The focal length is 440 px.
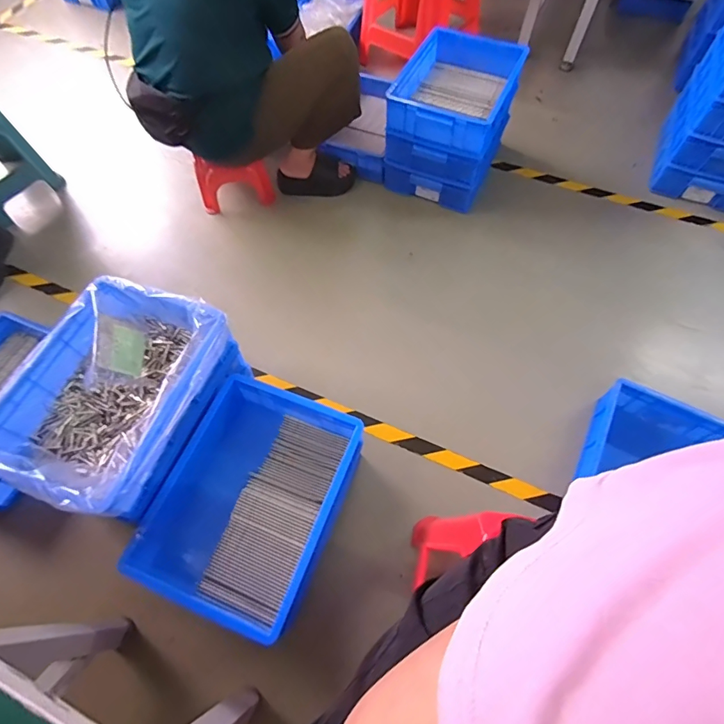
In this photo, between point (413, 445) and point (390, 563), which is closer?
point (390, 563)

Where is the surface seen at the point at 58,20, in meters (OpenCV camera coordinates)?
(-1.155, -1.299, 1.666)

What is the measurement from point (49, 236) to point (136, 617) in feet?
3.69

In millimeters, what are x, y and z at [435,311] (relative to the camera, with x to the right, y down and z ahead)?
(213, -146, 1259)

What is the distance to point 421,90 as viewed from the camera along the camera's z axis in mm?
1248

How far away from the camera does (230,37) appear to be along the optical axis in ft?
3.24

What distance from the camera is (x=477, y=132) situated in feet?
3.68

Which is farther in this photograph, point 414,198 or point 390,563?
point 414,198

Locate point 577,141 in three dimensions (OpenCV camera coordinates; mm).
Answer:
(754, -771, 1530)

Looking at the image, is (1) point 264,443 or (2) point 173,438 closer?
(2) point 173,438

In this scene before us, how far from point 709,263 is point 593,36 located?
1191mm

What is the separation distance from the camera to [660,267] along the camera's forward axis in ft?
3.96

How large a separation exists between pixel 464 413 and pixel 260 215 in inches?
33.21

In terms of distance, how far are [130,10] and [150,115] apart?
0.20 meters

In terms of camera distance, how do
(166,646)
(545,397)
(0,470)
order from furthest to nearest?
(545,397), (166,646), (0,470)

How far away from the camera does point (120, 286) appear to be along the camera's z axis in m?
0.88

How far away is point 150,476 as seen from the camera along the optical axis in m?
0.79

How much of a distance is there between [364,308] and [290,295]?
0.21m

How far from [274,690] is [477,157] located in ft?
4.30

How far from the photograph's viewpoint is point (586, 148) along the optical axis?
1522 millimetres

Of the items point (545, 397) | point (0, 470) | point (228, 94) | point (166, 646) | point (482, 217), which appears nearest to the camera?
point (0, 470)

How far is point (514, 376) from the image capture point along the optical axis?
47.19 inches

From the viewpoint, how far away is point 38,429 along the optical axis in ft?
2.73
